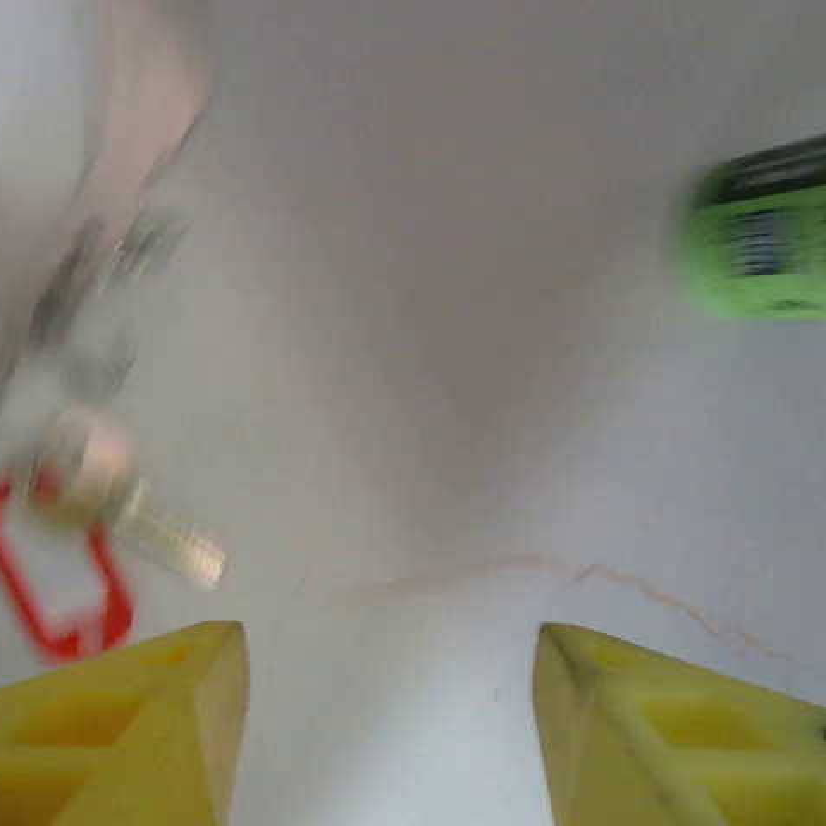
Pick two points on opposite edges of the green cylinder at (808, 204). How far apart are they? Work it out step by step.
Real size ~ 4.8 cm
Endpoints: (808, 138), (808, 317)
Size in the image = 317 - 138 = 179 px
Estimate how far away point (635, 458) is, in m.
0.213
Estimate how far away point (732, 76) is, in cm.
20.7
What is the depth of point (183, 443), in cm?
16.1
